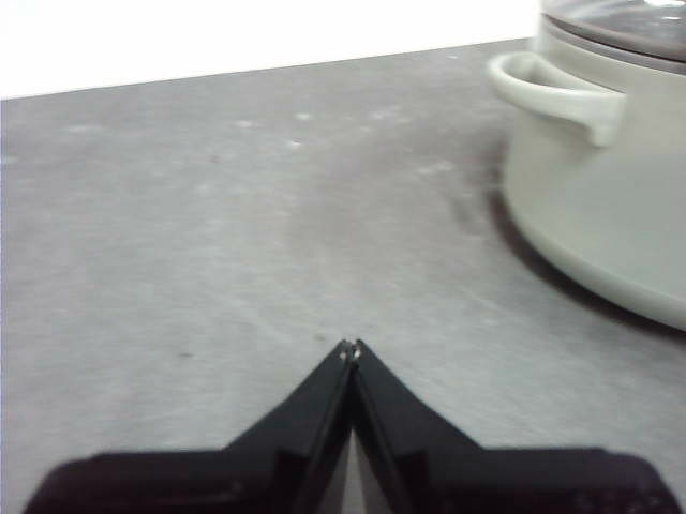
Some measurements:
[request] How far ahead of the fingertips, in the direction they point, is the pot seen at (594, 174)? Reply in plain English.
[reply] 12 cm.
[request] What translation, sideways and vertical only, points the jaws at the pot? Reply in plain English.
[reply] Jog 11 cm to the right and 3 cm up.
